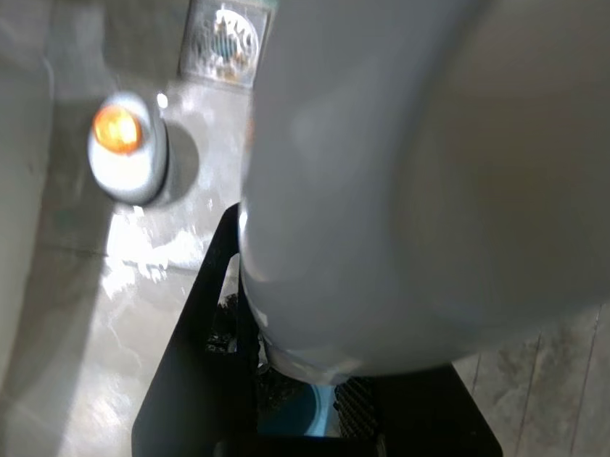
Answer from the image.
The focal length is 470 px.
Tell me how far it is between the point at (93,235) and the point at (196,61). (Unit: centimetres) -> around 25.3 cm
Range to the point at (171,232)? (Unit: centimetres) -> around 57.3 cm
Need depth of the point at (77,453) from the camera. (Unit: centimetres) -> around 54.6 cm
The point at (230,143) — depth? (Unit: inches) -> around 23.2 in
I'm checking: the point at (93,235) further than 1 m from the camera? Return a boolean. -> false
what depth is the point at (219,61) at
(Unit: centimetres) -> around 58.6 cm
